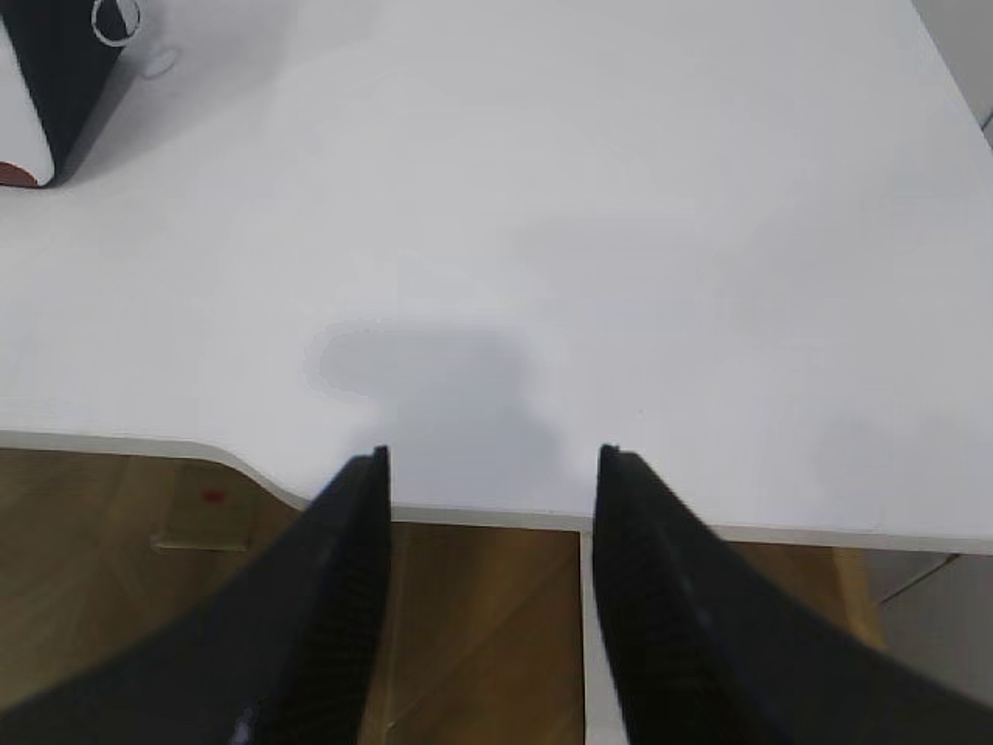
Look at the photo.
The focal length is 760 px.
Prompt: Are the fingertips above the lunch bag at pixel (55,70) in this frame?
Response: No.

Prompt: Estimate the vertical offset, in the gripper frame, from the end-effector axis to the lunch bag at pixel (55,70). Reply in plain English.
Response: Move the gripper 4 cm up.

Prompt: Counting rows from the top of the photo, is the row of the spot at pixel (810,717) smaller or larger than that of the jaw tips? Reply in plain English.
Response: The row number is larger for the spot at pixel (810,717).

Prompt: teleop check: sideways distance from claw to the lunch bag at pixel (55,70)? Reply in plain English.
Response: Looks like 21 cm left.

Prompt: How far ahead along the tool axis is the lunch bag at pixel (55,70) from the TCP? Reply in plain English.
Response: 31 cm ahead.

